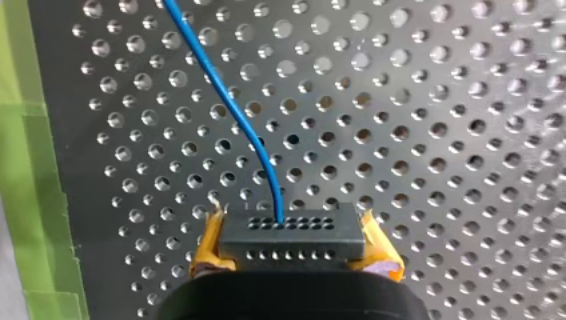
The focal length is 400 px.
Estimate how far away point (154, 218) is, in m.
0.250
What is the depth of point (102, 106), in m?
0.230
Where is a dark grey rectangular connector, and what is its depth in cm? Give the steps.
Position in the image: (313, 243)
Opposite edges: (219, 242), (361, 235)
Size in the image = √((361 - 219)² + (242 - 235)²) = 142 px
Real size ≈ 4.0 cm
Depth = focal length × real size / size in the image = 400 × 4.0 / 142 = 11.3 cm
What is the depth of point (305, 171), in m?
0.233
